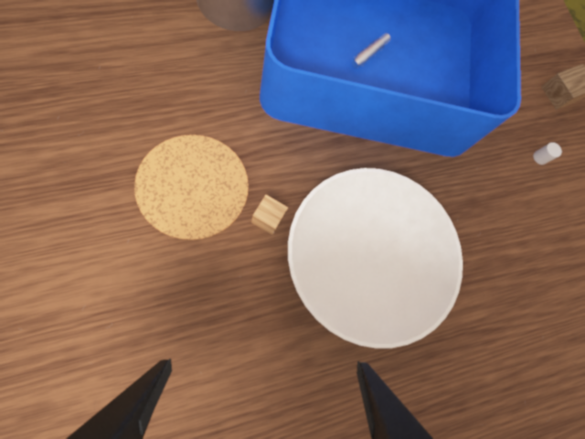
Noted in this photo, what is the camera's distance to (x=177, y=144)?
0.360 meters

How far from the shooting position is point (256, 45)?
406 millimetres

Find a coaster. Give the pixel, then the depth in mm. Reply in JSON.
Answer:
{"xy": [191, 187], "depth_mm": 352}

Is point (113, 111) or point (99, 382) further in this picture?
point (113, 111)

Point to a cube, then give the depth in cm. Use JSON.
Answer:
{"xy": [269, 214], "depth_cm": 33.7}

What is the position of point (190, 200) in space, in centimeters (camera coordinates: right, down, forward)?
(-9.0, -1.6, 34.8)

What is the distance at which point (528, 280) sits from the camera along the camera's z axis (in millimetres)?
381

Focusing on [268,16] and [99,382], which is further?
[268,16]

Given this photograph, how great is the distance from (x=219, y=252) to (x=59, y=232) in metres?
0.132

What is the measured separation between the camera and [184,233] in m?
0.340

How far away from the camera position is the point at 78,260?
325mm

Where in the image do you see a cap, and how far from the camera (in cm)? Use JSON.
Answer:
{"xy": [547, 153], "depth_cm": 40.2}

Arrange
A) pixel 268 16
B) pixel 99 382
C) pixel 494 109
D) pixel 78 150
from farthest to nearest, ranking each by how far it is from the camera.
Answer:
pixel 268 16
pixel 494 109
pixel 78 150
pixel 99 382

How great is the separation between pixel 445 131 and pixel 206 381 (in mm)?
299

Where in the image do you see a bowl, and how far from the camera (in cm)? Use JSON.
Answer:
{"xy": [375, 258], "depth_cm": 36.0}

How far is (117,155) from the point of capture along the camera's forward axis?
353 mm

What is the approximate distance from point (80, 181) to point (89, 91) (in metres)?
0.088

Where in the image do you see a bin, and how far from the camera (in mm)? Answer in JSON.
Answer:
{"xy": [412, 62], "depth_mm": 426}

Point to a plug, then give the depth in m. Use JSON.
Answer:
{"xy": [370, 50], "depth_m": 0.406}

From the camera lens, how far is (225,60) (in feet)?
1.298

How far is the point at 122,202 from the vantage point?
0.343m

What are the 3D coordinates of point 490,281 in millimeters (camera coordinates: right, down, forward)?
(187, 58, 375)

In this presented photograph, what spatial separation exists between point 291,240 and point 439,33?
12.04 inches
